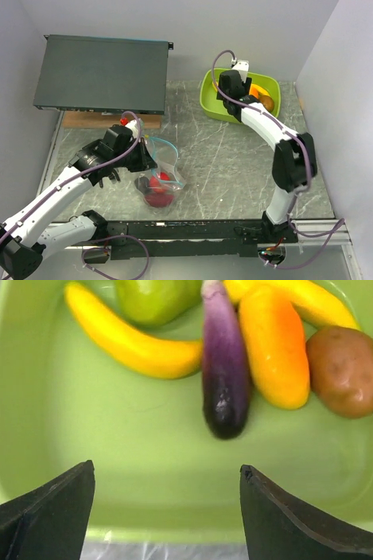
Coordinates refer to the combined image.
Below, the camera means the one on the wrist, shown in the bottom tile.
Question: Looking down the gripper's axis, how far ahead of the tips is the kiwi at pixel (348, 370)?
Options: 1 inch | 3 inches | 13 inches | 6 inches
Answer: 6 inches

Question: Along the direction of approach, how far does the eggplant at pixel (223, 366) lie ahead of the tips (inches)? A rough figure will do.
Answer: 6 inches

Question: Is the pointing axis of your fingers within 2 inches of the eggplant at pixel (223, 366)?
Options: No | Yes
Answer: No

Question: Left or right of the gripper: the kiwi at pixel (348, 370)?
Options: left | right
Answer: right

